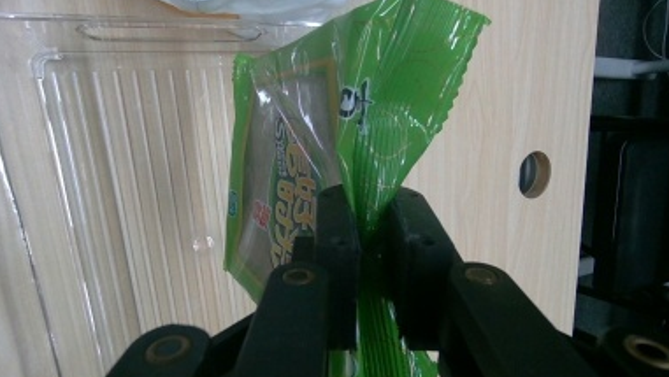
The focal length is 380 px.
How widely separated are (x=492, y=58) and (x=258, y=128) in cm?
26.9

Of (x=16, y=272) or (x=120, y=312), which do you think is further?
(x=120, y=312)

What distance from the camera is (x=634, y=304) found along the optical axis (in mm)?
903

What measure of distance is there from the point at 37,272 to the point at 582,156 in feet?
1.638

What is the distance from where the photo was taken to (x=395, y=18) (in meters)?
0.072

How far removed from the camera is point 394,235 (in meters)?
0.080

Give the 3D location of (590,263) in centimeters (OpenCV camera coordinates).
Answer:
(68.2, 20.1, 100.8)

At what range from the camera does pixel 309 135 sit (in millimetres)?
109

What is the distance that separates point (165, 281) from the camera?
260 mm

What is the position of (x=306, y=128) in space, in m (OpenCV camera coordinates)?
(-0.008, -0.017, 0.111)

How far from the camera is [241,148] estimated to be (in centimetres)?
17.8

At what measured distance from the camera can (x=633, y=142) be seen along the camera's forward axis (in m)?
0.820

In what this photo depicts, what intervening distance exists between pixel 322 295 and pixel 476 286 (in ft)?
0.088

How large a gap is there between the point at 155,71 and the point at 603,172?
0.961m

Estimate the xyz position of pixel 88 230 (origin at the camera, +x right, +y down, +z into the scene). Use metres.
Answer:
(-0.153, 0.026, 0.236)

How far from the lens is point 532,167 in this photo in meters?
0.394

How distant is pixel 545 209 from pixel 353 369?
391 mm

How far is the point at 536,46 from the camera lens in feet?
1.197

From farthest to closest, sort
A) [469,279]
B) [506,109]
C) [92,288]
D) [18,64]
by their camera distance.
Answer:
[506,109], [92,288], [18,64], [469,279]

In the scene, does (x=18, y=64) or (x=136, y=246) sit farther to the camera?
(x=136, y=246)

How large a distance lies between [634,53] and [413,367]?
1.745 meters

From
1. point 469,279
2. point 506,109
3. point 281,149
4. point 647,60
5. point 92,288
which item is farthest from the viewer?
point 647,60

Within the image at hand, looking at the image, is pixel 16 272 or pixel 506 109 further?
pixel 506 109
